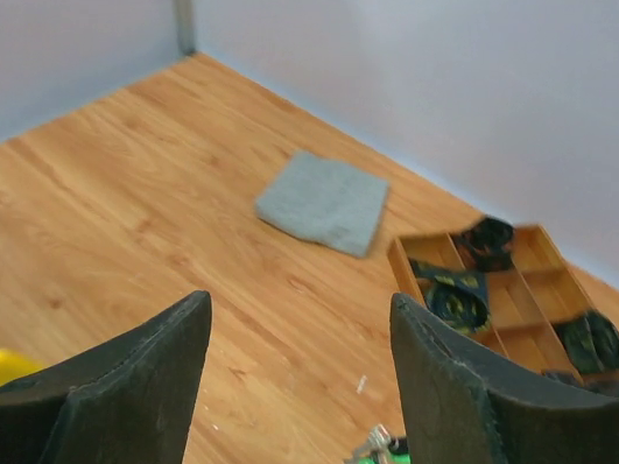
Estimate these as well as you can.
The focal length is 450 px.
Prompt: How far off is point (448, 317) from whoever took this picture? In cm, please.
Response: 60.9 cm

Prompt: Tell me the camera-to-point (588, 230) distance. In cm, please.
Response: 71.7 cm

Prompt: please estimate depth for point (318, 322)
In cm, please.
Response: 62.8 cm

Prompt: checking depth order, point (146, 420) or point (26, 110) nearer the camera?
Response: point (146, 420)

